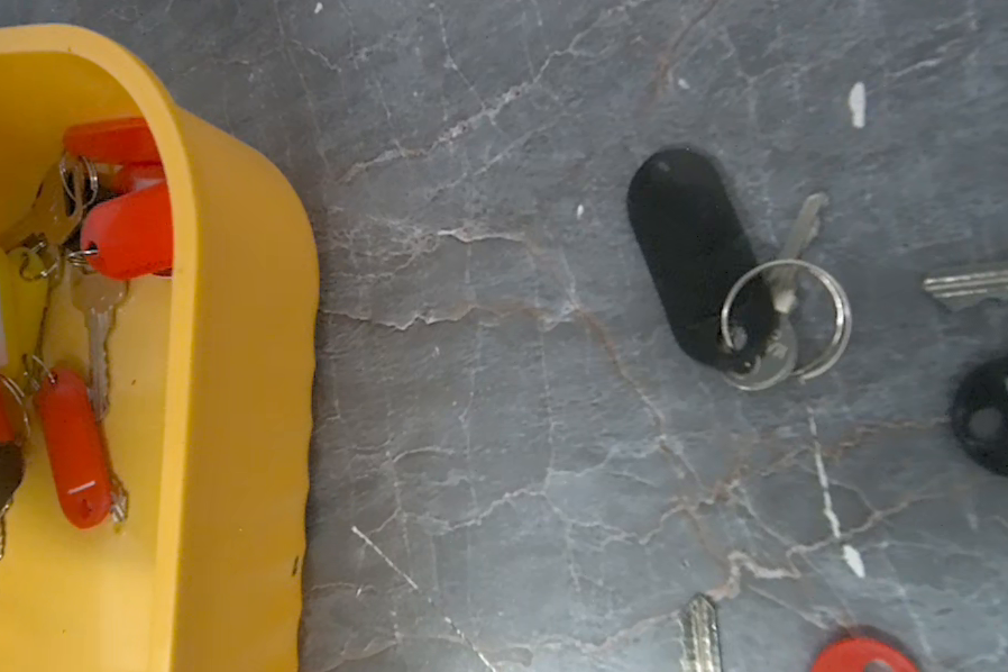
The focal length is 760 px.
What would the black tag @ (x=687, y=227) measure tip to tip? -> About 5.0 cm
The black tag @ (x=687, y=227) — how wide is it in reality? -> About 2.2 cm
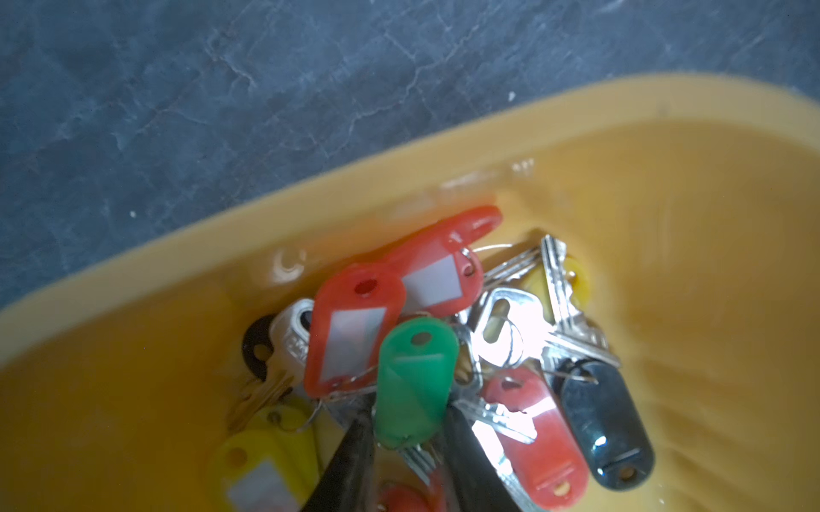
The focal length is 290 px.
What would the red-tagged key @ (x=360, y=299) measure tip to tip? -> About 4.1 cm
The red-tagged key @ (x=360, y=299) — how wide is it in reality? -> About 2.1 cm
